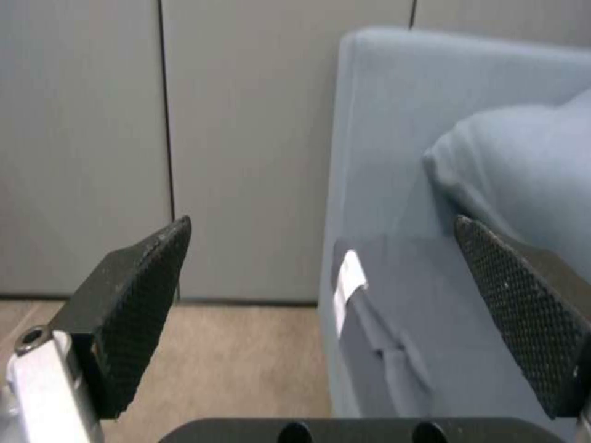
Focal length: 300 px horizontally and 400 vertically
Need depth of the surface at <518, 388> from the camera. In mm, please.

297 millimeters

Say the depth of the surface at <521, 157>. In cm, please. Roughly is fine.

42 centimeters

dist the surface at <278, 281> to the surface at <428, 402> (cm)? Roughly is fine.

66 centimeters

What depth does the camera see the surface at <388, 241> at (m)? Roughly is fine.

0.55 meters

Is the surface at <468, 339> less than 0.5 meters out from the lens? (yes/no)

Yes

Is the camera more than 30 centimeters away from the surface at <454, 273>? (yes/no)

Yes

